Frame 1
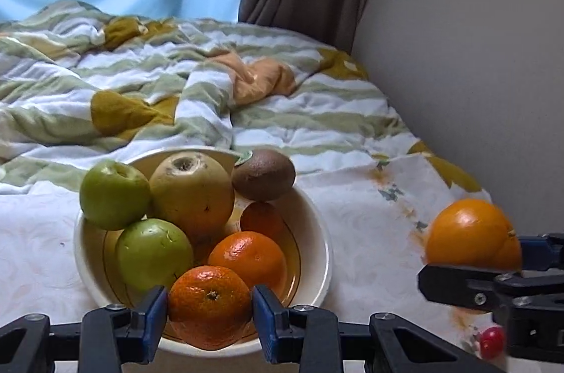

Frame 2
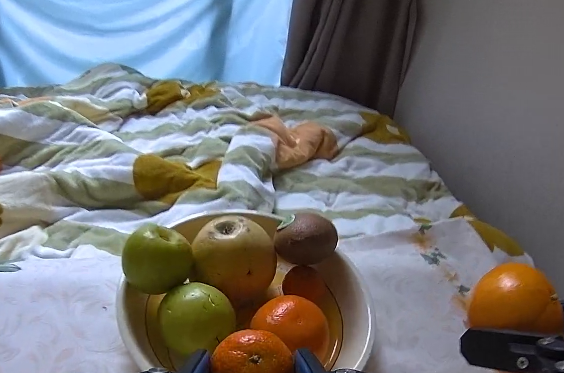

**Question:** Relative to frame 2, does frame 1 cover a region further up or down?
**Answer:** down

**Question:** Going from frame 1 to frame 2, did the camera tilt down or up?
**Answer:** up

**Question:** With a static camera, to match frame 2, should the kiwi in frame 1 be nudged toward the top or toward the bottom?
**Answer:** toward the bottom

